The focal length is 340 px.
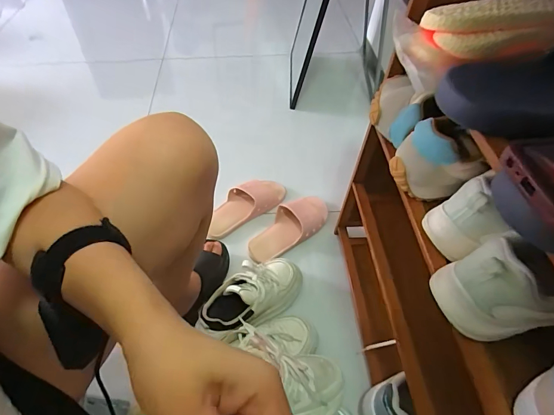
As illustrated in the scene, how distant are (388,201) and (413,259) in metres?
0.113

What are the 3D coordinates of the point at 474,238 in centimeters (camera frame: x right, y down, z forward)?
(21.1, 3.3, 39.3)

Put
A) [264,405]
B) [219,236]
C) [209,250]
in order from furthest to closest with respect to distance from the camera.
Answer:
[219,236]
[209,250]
[264,405]

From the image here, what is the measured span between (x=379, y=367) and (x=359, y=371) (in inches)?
1.81

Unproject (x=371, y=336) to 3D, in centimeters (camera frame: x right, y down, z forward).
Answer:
(17.4, 24.3, 66.6)

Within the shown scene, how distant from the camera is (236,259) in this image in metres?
0.793

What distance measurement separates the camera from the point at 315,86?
4.590 ft

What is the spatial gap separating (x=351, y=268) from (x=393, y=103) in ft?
1.319

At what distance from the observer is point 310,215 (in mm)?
806

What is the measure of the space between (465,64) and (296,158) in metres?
0.729

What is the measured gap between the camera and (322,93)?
1399mm

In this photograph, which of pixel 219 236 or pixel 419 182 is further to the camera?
pixel 219 236

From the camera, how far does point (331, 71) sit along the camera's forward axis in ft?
4.656

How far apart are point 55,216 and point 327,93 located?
128.5 cm

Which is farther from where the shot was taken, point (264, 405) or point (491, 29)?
point (491, 29)

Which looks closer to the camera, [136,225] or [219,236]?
[136,225]

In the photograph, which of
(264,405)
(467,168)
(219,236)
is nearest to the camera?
(264,405)

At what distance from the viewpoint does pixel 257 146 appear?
3.529 feet

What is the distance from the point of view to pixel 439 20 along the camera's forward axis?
1.206 ft

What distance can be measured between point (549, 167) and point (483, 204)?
0.126m

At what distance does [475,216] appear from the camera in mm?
384

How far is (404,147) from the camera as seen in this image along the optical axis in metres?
0.487

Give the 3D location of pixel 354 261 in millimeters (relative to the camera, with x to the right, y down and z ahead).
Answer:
(174, 122, 801)
